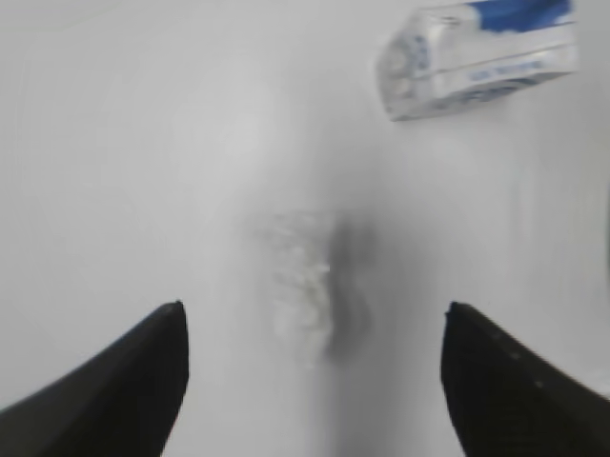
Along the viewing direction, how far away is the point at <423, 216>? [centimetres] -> Approximately 31.6 cm.
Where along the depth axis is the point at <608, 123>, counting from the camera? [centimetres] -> 32.1 cm from the camera.
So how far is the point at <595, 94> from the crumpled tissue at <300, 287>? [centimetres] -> I'd say 23.9 cm.
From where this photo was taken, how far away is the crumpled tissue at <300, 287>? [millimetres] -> Roughly 314 mm.
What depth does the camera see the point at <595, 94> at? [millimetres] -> Roughly 322 mm from the viewpoint.
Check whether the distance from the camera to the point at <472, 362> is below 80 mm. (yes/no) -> no
